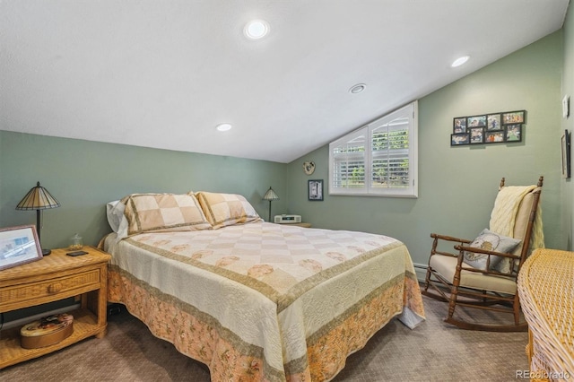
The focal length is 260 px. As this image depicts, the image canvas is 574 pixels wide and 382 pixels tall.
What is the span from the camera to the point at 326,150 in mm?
4012

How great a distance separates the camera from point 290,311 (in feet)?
3.70

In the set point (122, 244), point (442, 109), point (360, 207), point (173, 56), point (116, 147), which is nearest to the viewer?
point (173, 56)

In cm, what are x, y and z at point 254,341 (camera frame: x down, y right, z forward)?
(65, -14, 110)

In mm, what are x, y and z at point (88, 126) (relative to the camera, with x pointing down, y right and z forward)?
(-549, -1701, 2188)

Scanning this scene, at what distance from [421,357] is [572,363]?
1697 mm

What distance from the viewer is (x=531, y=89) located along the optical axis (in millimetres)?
2654

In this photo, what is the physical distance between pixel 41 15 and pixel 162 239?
1.49m

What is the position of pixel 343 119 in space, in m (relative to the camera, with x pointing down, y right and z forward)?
(-0.92, 0.74, 3.30)

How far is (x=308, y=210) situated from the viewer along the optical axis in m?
4.22

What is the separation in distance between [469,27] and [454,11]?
35cm

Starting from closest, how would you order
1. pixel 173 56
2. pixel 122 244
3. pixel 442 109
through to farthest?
pixel 173 56 < pixel 122 244 < pixel 442 109

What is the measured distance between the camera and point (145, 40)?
1.57 m

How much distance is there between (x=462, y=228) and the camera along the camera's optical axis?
9.77 ft

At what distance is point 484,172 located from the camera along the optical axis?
2.86 m

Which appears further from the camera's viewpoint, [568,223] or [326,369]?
[568,223]

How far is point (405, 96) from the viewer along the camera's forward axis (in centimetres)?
306

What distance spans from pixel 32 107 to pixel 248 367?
2279mm

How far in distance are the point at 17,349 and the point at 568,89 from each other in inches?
179

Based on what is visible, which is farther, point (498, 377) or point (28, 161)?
point (28, 161)

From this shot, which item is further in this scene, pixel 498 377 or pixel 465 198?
pixel 465 198

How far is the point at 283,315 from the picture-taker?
3.67 feet

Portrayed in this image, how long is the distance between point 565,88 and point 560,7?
2.21 feet
